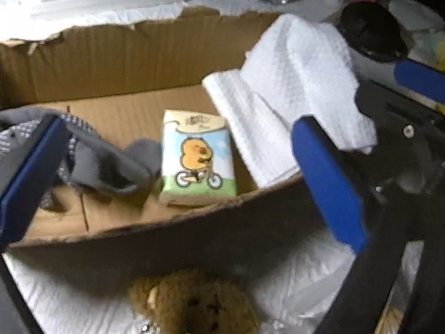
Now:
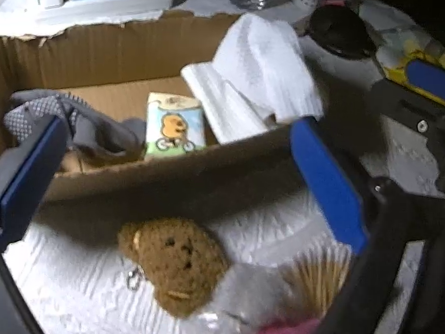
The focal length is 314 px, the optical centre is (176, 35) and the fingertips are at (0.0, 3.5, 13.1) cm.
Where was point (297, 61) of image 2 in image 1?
[348, 77]
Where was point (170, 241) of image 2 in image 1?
[193, 300]
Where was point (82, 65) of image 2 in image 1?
[82, 74]
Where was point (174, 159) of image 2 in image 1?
[198, 198]
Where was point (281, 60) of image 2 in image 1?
[328, 74]
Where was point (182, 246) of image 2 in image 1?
[207, 306]
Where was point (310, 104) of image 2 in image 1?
[363, 131]
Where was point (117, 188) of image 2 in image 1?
[126, 233]
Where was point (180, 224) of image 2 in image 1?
[205, 280]
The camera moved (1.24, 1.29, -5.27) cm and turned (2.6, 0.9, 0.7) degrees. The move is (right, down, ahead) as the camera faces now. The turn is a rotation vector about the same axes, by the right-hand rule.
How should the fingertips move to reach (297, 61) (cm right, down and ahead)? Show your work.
Same point in image 1: (348, 77)
Lens distortion: too large to triangulate
Depth ≈ 22.6 cm
Right of the camera ≈ 9.2 cm
Down from the camera ≈ 2.0 cm
Offset = (right, down, depth) - fingertips = (9.2, 2.0, 22.6) - (0.0, 3.5, 13.1) = (9.2, -1.5, 9.5) cm
Between the fingers? no
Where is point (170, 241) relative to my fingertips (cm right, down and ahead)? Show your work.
Same point in image 1: (193, 300)
Lens distortion: too large to triangulate
Depth ≈ 16.3 cm
Right of the camera ≈ -0.4 cm
Down from the camera ≈ 12.7 cm
Offset = (right, down, depth) - fingertips = (-0.4, 12.7, 16.3) - (0.0, 3.5, 13.1) = (-0.4, 9.2, 3.2) cm
Between the fingers? no
